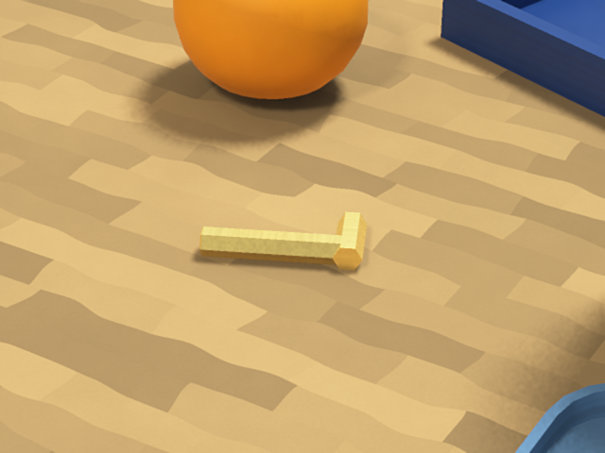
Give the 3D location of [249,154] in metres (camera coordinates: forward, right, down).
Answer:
(0.558, -0.017, -0.024)

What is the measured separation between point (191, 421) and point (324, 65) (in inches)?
6.50

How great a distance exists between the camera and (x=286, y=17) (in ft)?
1.81

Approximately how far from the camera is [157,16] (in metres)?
0.65

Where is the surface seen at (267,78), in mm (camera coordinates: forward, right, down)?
(563, -12, -49)

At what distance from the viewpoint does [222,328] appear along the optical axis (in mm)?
477

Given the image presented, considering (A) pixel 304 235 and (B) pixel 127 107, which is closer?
(A) pixel 304 235

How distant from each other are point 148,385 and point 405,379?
0.07m

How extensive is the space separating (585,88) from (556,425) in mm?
186

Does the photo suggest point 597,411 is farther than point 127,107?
No

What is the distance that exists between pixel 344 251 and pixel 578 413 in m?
0.09

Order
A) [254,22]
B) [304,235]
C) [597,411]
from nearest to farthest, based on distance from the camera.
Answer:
[597,411]
[304,235]
[254,22]

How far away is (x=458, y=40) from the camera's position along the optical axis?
626mm

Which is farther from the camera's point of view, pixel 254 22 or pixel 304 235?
pixel 254 22

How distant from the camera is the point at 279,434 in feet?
1.44

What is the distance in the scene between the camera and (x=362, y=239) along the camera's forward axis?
1.663ft

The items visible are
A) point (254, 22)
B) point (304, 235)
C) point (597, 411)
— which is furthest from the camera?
point (254, 22)

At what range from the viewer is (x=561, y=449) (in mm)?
430

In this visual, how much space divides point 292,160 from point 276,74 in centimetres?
3.0

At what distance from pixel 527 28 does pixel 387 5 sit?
0.252 ft

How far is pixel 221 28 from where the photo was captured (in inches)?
21.88

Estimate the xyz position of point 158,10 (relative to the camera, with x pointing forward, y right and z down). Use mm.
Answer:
(649, -54, -82)

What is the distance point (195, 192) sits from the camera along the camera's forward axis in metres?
0.54
